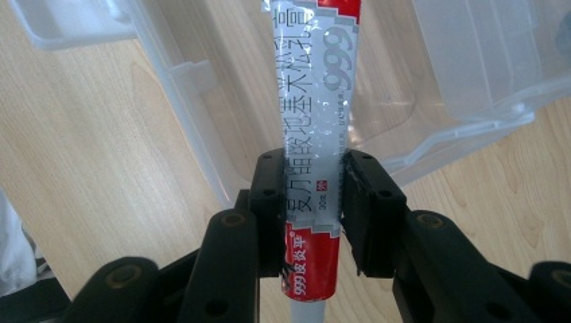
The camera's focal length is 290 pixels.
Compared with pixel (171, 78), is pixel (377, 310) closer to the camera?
No.
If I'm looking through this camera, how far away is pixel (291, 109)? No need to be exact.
0.09 m.
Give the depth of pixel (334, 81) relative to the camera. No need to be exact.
0.09 m.
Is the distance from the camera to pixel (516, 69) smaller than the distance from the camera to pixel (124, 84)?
No.
